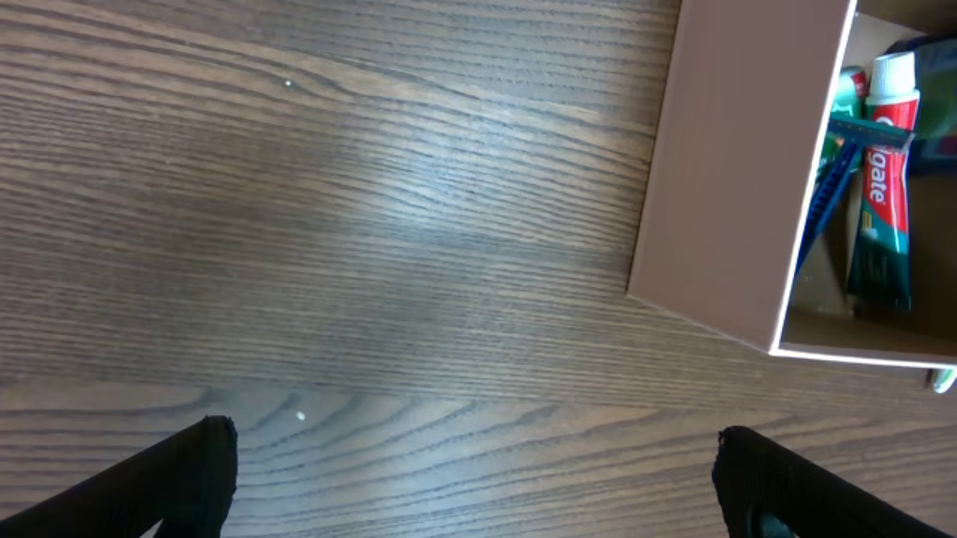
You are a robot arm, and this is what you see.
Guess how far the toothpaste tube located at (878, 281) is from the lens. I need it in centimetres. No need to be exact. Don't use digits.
Twenty-nine centimetres.
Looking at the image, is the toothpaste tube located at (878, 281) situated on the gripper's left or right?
Right.
